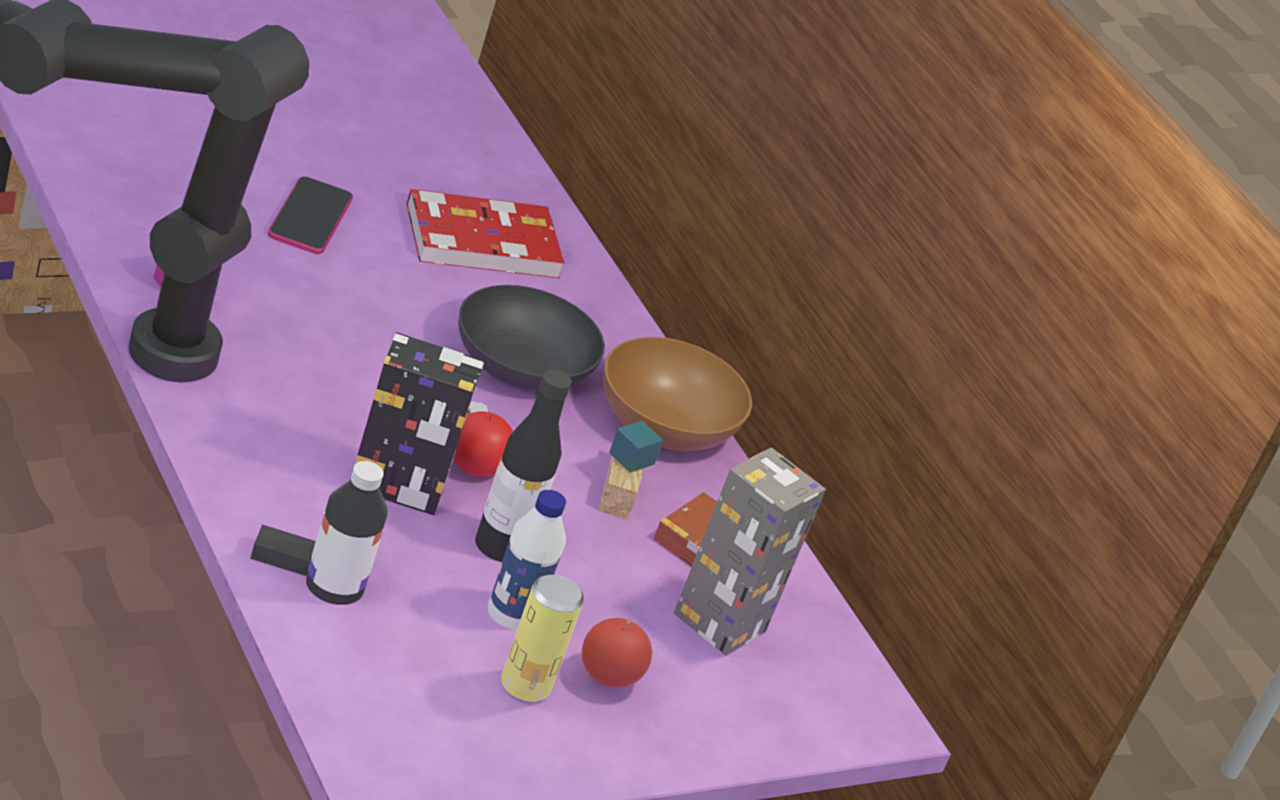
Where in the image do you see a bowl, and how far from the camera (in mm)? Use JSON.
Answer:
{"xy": [676, 392], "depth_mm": 3272}

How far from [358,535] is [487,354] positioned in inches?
17.53

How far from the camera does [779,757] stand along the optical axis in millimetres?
2829

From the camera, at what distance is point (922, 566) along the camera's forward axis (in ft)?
10.81

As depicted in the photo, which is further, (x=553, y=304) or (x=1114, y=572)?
(x=553, y=304)

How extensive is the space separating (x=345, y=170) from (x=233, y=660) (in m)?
0.70

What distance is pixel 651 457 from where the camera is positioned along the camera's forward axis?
3078 millimetres

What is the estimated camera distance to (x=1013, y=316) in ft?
10.22

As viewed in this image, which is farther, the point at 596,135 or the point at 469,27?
the point at 469,27

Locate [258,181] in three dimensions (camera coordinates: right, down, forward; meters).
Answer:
(-0.472, -0.270, 3.395)

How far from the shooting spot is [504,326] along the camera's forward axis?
3280 mm

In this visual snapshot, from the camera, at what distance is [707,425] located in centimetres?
324.2

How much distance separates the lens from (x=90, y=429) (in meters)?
3.99

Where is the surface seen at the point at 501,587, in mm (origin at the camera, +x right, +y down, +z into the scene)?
(-144, 195, 2850)

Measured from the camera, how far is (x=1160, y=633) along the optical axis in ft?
9.60

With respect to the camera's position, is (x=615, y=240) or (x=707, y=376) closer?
(x=707, y=376)

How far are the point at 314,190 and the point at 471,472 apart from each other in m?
0.55

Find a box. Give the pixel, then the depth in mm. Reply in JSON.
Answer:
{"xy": [748, 550], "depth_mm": 2863}

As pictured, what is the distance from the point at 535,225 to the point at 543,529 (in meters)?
0.74
